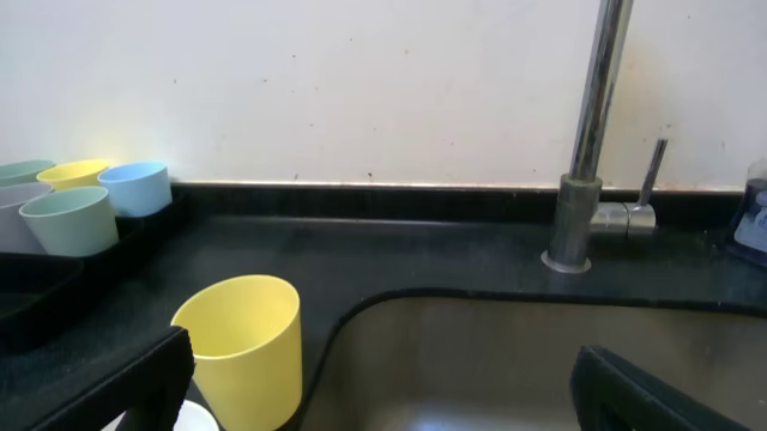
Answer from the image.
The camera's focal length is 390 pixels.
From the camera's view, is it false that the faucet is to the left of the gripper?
yes
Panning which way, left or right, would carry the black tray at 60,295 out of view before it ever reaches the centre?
right
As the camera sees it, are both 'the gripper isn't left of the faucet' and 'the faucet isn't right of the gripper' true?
no
